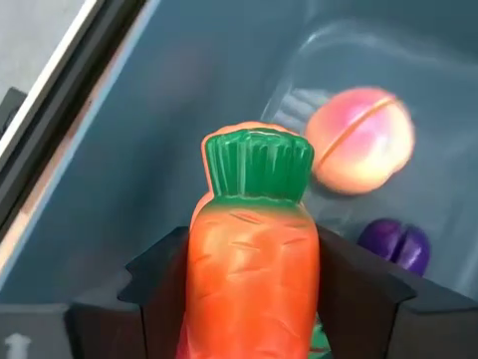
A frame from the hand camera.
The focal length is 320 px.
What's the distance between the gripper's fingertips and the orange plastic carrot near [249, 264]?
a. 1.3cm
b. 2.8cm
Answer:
b
